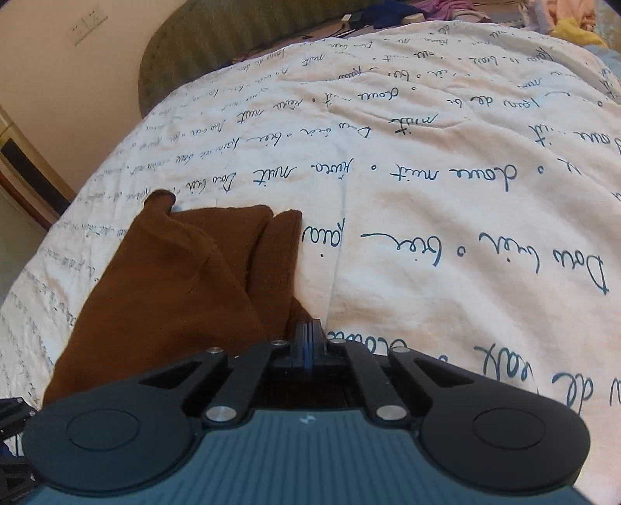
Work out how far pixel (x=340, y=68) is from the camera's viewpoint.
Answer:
13.2 in
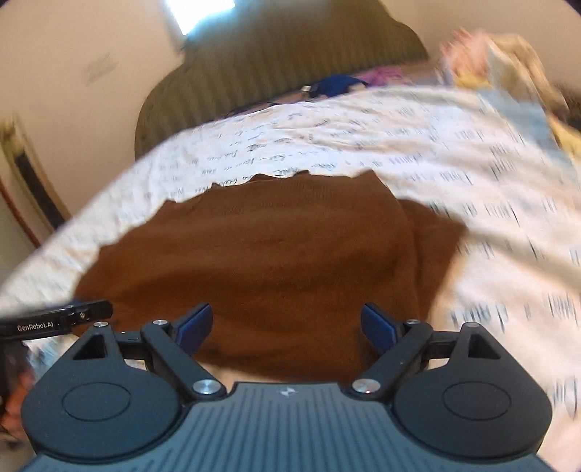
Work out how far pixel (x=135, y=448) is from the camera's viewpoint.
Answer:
1.3 in
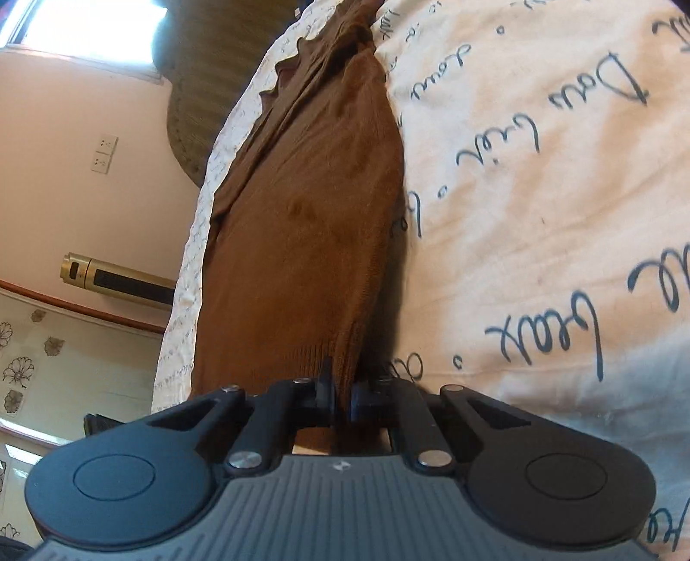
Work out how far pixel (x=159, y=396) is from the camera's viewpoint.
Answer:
27.5 in
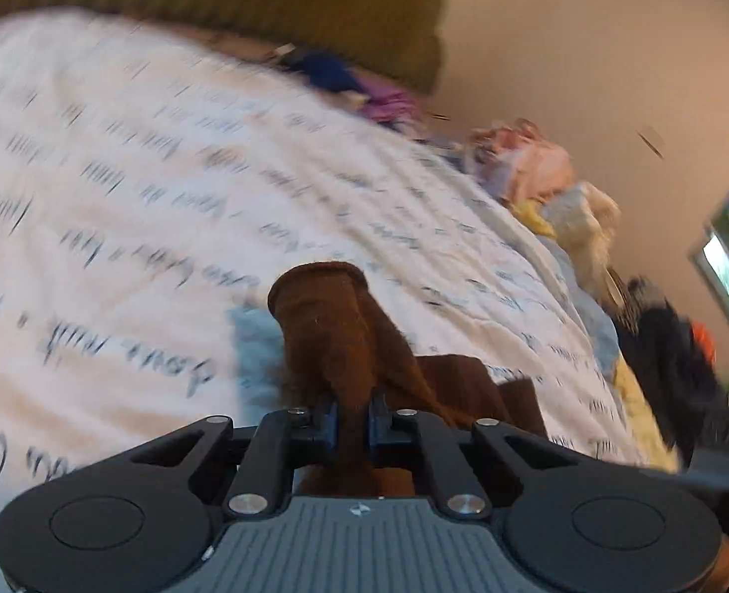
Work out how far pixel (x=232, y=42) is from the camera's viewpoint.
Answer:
34.5 in
